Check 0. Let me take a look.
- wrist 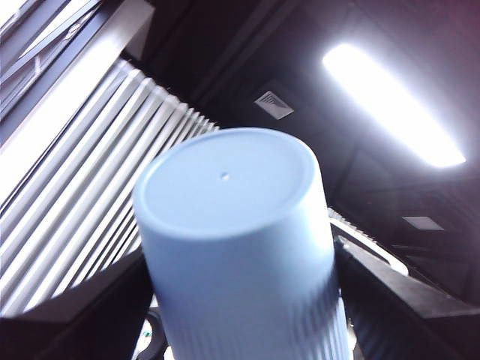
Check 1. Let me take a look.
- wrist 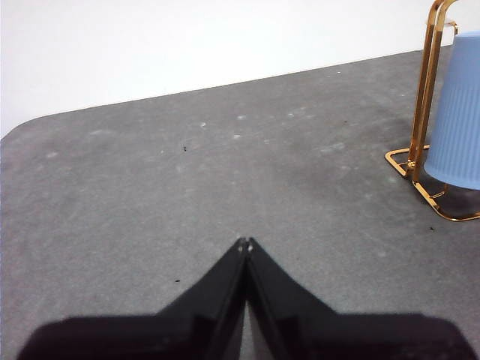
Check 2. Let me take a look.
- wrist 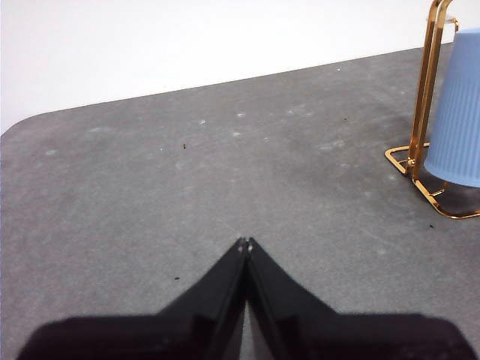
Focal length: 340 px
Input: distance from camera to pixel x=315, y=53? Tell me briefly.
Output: Roughly 730mm from the viewpoint.
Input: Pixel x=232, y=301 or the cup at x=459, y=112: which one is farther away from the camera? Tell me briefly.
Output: the cup at x=459, y=112
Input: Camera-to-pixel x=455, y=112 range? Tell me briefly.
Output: About 254mm from the camera.
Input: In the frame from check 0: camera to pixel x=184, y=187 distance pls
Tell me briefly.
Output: Close to 99mm.
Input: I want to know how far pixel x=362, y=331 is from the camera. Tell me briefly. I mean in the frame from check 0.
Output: Maybe 107mm.
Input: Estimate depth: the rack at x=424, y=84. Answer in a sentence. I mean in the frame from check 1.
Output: It's roughly 305mm from the lens.
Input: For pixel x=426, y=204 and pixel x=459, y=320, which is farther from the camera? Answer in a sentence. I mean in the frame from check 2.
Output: Pixel x=426, y=204 is more distant.
